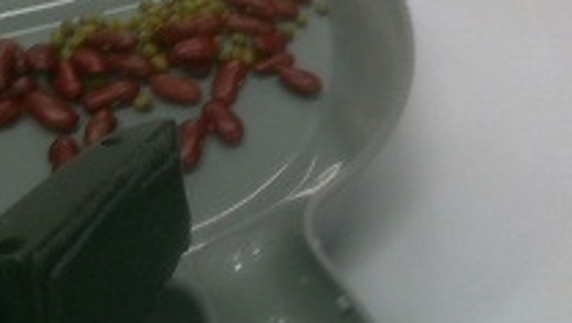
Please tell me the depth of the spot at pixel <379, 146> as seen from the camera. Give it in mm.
roughly 178 mm
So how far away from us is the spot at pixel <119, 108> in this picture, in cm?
roughly 18.6 cm
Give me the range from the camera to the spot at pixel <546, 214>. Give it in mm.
roughly 178 mm
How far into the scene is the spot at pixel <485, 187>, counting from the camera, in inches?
roughly 7.2 in
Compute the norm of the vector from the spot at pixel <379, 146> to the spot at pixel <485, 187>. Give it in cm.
roughly 3.7 cm
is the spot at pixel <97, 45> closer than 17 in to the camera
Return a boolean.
true
